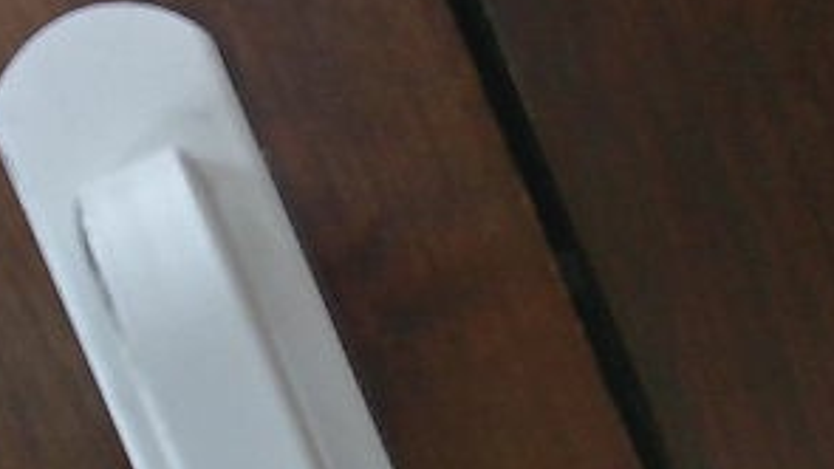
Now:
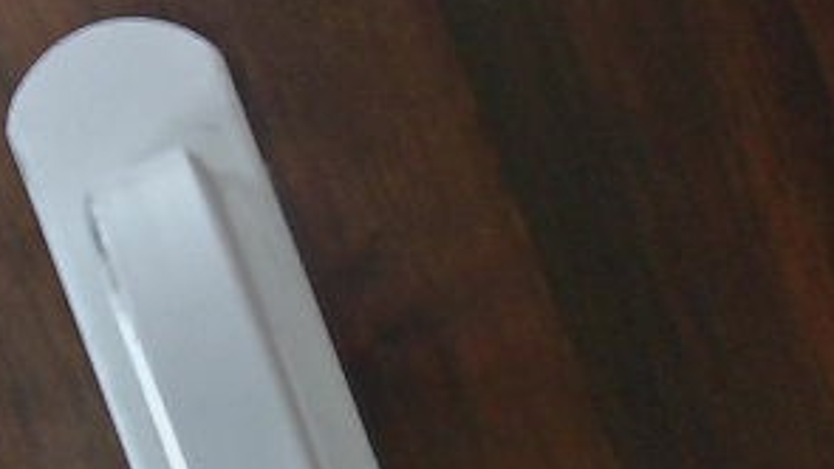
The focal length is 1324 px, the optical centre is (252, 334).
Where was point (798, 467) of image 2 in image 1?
out of view
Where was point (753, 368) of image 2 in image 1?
out of view
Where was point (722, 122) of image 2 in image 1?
out of view
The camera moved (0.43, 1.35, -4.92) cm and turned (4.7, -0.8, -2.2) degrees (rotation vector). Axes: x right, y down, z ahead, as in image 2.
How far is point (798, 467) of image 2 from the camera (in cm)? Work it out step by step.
Match in image 1: out of view, so can't triangulate
Depth by eye ≈ 21.3 cm
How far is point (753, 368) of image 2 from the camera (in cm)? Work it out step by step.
Match in image 1: out of view, so can't triangulate
Depth by eye ≈ 21.3 cm
